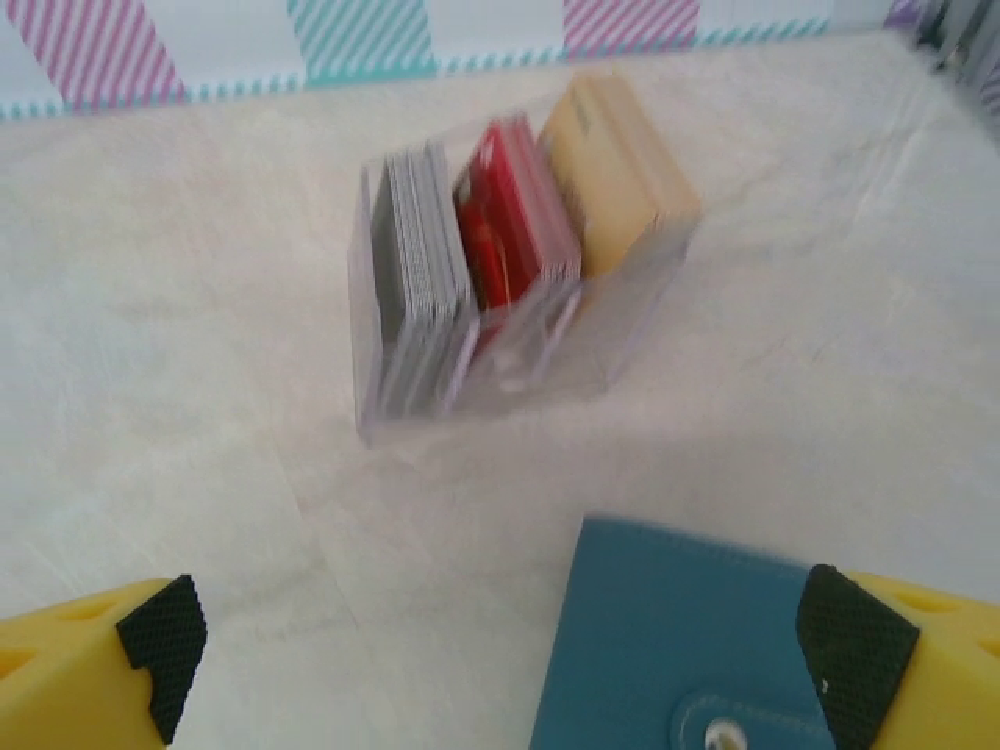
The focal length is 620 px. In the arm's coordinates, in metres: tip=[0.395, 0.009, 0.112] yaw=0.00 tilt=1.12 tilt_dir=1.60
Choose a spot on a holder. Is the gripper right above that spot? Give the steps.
Holder: pixel (524, 358)
Going straight down, the gripper lands at: (527, 714)
Offset right in the image: about 0.004 m
Offset up in the image: about 0.111 m
Image right, in the arm's axes = (cos(yaw), sin(yaw)) = (cos(0.00), sin(0.00)) = (1.000, 0.000)
Image up, in the arm's axes = (-sin(yaw), cos(yaw)) = (0.000, 1.000)
Move = offset right * image right + offset up * image up = 0.004 * (1.000, 0.000) + 0.111 * (0.000, 1.000) = (0.004, 0.111) m
Target = tip + move = (0.395, 0.009) + (0.004, 0.111) = (0.399, 0.120) m
Distance to move = sqrt(0.004^2 + 0.111^2) = 0.111 m
Lined up (within 0.02 m)? 0.111 >= 0.02, so no
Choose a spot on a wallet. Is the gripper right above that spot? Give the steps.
Wallet: pixel (688, 641)
Going straight down, the gripper lands at: (527, 714)
Offset right in the image: about 0.046 m
Offset up in the image: about 0.017 m
Image right, in the arm's axes = (cos(yaw), sin(yaw)) = (cos(0.00), sin(0.00)) = (1.000, 0.000)
Image up, in the arm's axes = (-sin(yaw), cos(yaw)) = (0.000, 1.000)
Move = offset right * image right + offset up * image up = 0.046 * (1.000, 0.000) + 0.017 * (0.000, 1.000) = (0.046, 0.017) m
Target = tip + move = (0.395, 0.009) + (0.046, 0.017) = (0.441, 0.026) m
Distance to move = sqrt(0.046^2 + 0.017^2) = 0.049 m
Lined up (within 0.02 m)? 0.049 >= 0.02, so no
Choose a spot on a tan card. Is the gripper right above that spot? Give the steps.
Tan card: pixel (617, 171)
Going straight down, the gripper lands at: (527, 714)
Offset right in the image: about 0.037 m
Offset up in the image: about 0.140 m
Image right, in the arm's axes = (cos(yaw), sin(yaw)) = (cos(0.00), sin(0.00)) = (1.000, 0.000)
Image up, in the arm's axes = (-sin(yaw), cos(yaw)) = (0.000, 1.000)
Move = offset right * image right + offset up * image up = 0.037 * (1.000, 0.000) + 0.140 * (0.000, 1.000) = (0.037, 0.140) m
Target = tip + move = (0.395, 0.009) + (0.037, 0.140) = (0.432, 0.149) m
Distance to move = sqrt(0.037^2 + 0.140^2) = 0.145 m
Lined up (within 0.02 m)? 0.145 >= 0.02, so no
